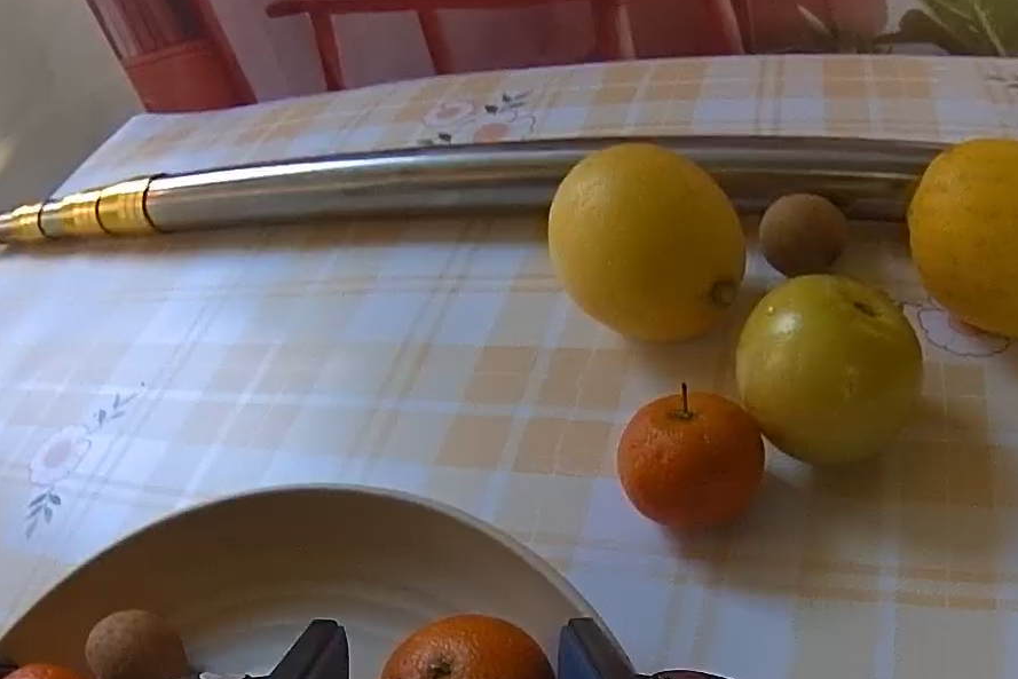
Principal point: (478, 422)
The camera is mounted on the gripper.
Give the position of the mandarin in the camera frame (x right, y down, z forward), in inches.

(2.2, 0.1, 7.7)

